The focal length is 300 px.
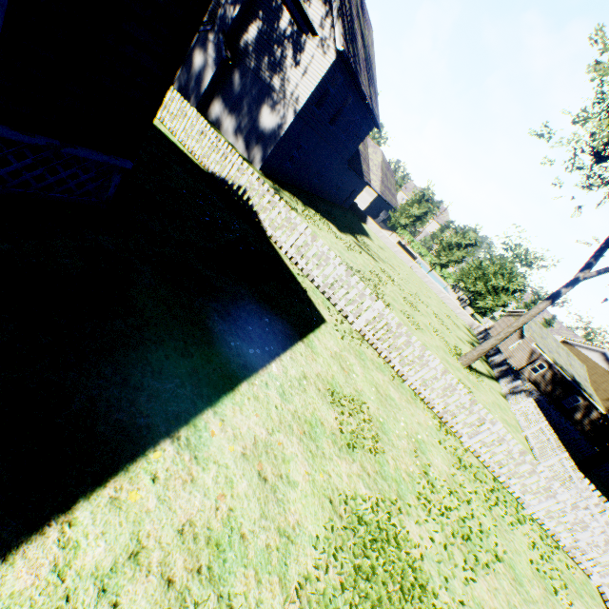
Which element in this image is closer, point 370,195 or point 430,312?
point 430,312

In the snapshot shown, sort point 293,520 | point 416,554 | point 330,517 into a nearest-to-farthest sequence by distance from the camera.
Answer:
point 293,520 < point 330,517 < point 416,554

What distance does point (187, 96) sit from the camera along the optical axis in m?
17.5

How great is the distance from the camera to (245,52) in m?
16.4

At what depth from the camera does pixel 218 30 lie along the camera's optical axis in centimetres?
1611

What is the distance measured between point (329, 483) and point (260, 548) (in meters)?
1.62

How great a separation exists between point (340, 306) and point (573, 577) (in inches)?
380

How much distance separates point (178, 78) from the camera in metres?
17.5

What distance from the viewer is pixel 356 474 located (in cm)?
535

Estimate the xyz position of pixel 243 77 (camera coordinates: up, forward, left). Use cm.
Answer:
(1244, 1669, 336)

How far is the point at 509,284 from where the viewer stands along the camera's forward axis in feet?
109

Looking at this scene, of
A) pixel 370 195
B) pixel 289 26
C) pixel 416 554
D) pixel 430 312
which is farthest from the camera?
pixel 370 195

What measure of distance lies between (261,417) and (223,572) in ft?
6.47

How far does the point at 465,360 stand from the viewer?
17500 millimetres

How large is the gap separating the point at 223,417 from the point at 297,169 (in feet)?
63.3

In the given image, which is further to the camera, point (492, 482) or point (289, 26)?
point (289, 26)

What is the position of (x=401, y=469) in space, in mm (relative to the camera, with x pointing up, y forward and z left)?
(-3444, 6352, -2015)

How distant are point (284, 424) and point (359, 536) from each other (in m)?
1.88

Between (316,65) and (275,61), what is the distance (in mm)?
2355

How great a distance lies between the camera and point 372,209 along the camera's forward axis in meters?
45.4

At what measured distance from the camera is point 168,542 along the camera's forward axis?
2938 millimetres

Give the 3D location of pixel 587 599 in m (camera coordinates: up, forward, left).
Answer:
(-7.63, 7.89, -7.33)

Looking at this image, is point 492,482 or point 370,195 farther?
point 370,195
